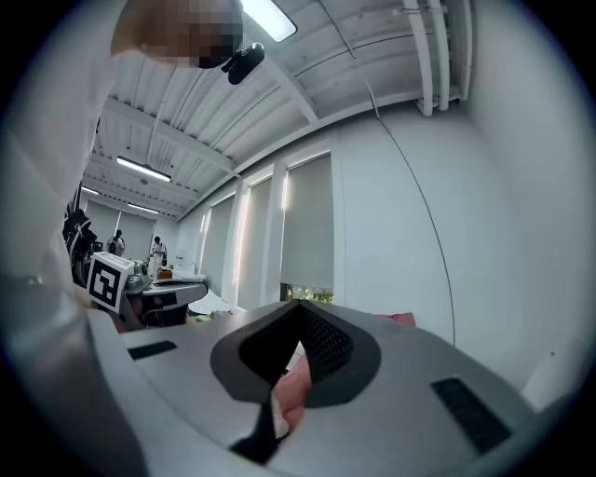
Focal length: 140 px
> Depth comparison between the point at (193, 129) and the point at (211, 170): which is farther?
the point at (211, 170)
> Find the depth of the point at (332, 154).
1.35 m
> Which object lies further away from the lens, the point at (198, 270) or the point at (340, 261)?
the point at (198, 270)
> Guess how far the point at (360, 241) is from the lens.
1.03 m
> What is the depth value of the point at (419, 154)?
0.85 m
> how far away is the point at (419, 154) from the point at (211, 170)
3.43 m
